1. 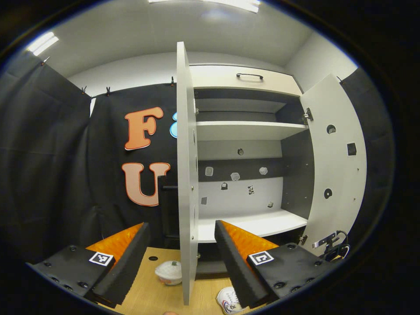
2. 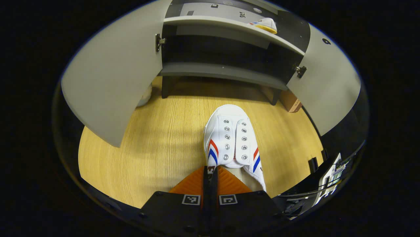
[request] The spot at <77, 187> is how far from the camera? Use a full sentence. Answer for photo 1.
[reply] The distance from the camera to the spot at <77, 187> is 55.9cm.
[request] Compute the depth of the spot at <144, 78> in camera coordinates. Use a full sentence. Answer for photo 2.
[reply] The spot at <144, 78> appears at a camera distance of 16.5cm.
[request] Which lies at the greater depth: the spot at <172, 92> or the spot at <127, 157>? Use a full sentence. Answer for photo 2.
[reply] Seen from the camera, of the spot at <172, 92> and the spot at <127, 157> the further one is the spot at <172, 92>.
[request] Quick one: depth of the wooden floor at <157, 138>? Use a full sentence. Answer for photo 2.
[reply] The wooden floor at <157, 138> has a depth from the camera of 25.8cm.
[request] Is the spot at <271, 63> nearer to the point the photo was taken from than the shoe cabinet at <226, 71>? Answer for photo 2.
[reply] No
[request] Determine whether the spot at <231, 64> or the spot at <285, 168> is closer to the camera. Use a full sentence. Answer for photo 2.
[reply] From the camera's viewpoint, the closer of the spot at <231, 64> and the spot at <285, 168> is the spot at <285, 168>.
